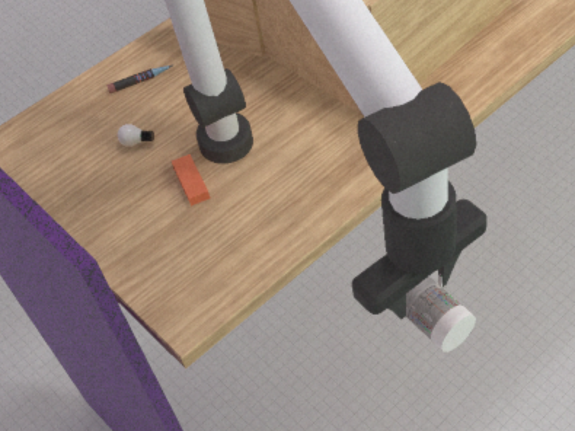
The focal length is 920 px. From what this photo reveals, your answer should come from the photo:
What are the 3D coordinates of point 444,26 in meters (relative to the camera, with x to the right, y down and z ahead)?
(0.245, -0.294, 1.423)

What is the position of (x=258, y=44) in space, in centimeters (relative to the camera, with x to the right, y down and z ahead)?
(-4.6, -27.8, 151.2)

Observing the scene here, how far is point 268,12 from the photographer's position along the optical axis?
144.3cm

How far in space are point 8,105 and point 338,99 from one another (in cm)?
156.0

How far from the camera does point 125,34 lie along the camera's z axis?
9.430 ft

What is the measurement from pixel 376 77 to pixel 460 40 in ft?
2.75

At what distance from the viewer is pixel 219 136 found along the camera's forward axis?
4.517 ft

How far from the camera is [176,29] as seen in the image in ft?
4.09

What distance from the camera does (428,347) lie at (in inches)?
82.69

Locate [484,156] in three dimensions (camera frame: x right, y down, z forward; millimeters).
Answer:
(525, -158, 2424)

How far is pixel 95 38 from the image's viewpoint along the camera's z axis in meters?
2.88

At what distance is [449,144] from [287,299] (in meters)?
1.58

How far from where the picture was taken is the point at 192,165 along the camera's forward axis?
138.7cm

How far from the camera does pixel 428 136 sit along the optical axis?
2.196 ft

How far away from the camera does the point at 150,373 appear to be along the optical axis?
1.16 meters
